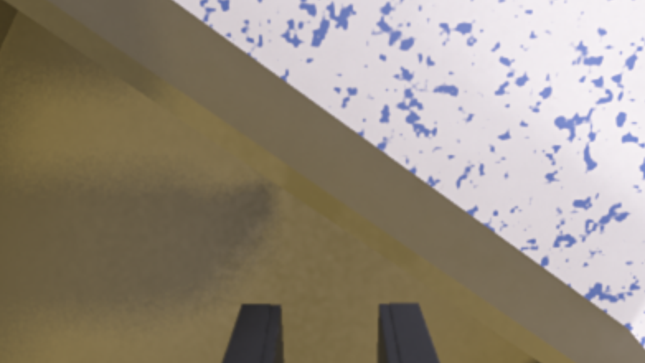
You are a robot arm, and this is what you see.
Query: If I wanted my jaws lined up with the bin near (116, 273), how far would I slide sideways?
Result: 3.0 inches to the left
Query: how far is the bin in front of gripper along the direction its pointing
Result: 3.3 inches
